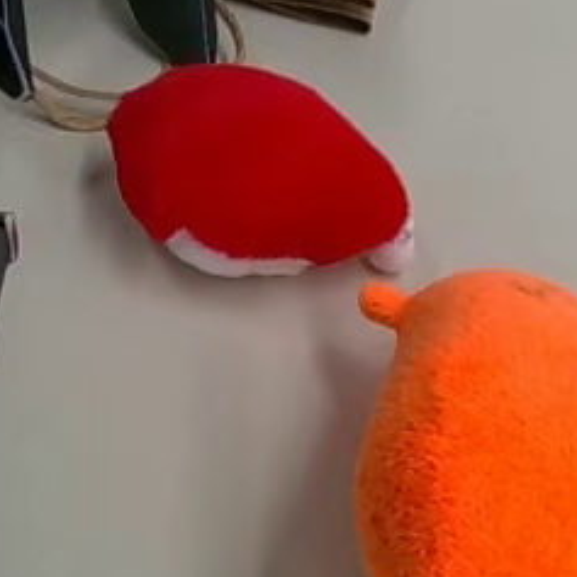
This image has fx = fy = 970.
teleop here, will the red plush toy at 244,174 fit between the pads at 9 cm open? Return a boolean. -> True
How far does the orange plush at 549,495 lie from the point of view of this shot in centimetres? -> Estimated at 14.9 cm.
